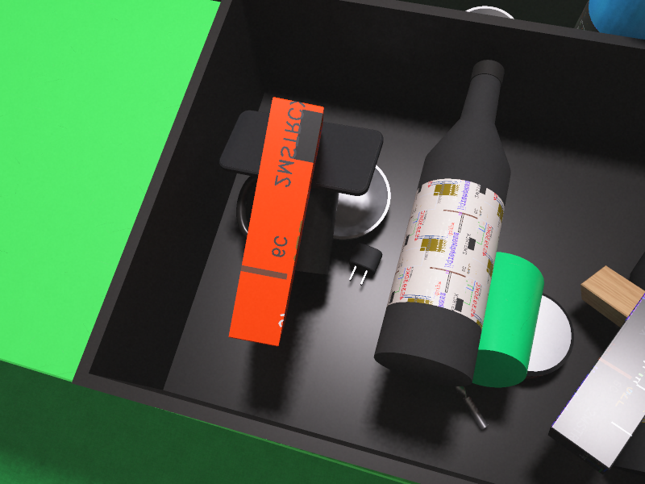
[request] Between the block at (611,294) and the charger at (365,260), which is further from where the shot was taken?
[reply] the charger
[request] Tell me which of the point at (609,68) and the point at (3,68) sits nearer to the lens.
[reply] the point at (609,68)
[request] please estimate depth for the bottle at (450,246)
Answer in m.
[reply] 0.429 m
[request] How far does the point at (347,371) lie from the point of view of this shot (m)?
[reply] 0.576 m
[request] how far apart the bottle at (450,246) and the charger at (365,260)
Answer in m.
[reply] 0.168 m
[request] distance from camera to the point at (427,310) (m)?
[reply] 0.410 m
[request] Based on this photo, what's the distance between the point at (609,68) and the block at (611,294) (m)?
[reply] 0.208 m
[request] Let me know the depth of the point at (443,92). Answer in m.
[reply] 0.615 m
